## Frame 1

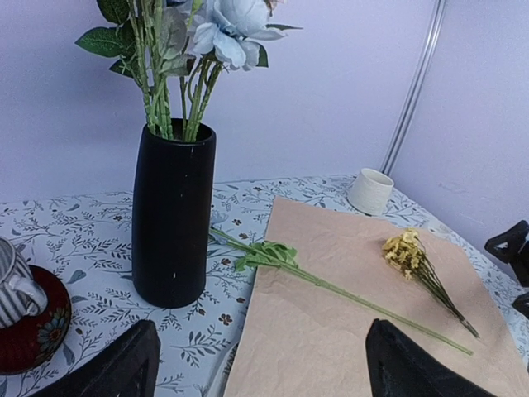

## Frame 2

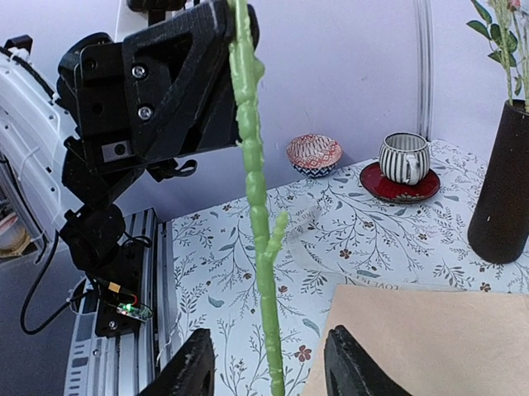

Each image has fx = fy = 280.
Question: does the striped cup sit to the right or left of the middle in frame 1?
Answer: Left.

